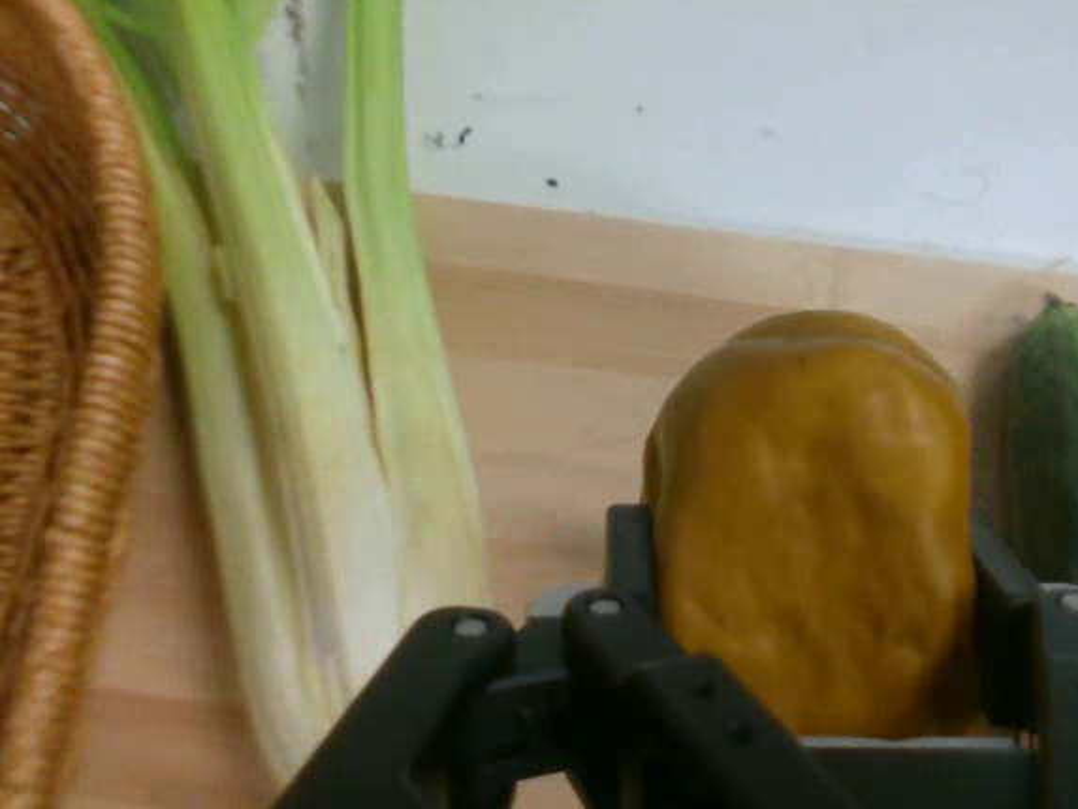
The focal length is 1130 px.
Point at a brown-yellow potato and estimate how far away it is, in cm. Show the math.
Pixel: (813, 516)
Edge pixels: (654, 536), (969, 517)
Size in the image = sqrt((969 - 654)^2 + (536 - 517)^2) = 316 px
Real size: about 4.1 cm
Distance from the camera = focal length * real size / size in the image = 1130 * 4.1 / 316 = 14.7 cm
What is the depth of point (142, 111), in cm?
29.1
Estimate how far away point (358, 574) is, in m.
0.24
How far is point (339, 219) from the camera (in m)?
0.29
